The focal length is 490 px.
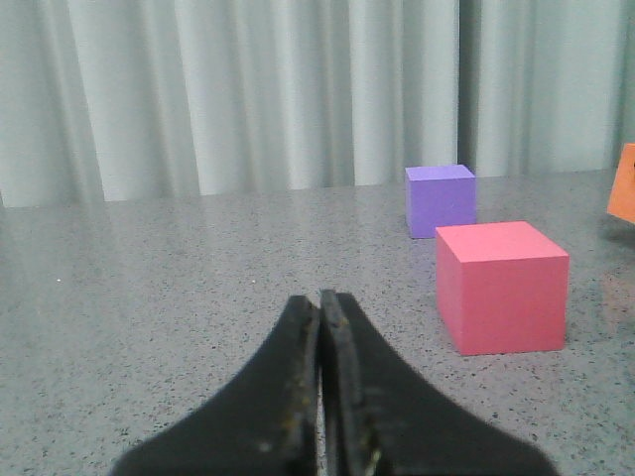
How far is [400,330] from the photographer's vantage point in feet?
1.058

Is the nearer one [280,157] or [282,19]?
[282,19]

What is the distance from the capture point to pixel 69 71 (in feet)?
2.283

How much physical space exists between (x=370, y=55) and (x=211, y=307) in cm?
43.7

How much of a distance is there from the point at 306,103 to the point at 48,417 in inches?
20.41

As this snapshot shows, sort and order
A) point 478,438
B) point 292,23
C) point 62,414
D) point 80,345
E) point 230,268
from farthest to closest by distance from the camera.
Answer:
1. point 292,23
2. point 230,268
3. point 80,345
4. point 62,414
5. point 478,438

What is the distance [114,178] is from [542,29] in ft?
2.100

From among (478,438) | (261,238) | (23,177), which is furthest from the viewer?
(23,177)

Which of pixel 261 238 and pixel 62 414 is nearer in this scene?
pixel 62 414

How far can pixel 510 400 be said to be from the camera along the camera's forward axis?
251 mm

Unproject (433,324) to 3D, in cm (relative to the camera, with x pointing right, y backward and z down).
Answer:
(7.7, -32.6, 7.3)

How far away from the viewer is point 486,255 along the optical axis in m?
0.279

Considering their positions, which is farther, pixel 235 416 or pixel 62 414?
pixel 62 414

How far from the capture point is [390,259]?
43.9 cm

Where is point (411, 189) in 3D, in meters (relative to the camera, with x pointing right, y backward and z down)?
(0.090, -0.469, -0.025)

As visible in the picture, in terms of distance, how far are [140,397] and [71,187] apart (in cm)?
57.0

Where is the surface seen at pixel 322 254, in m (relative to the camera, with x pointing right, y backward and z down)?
(0.004, -0.462, 0.037)

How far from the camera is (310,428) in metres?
0.072

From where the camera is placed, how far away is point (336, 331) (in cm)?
9.9

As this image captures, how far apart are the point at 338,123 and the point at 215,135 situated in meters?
0.181

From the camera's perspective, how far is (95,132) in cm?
69.5

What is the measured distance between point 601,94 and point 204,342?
24.53 inches

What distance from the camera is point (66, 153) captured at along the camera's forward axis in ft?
2.429
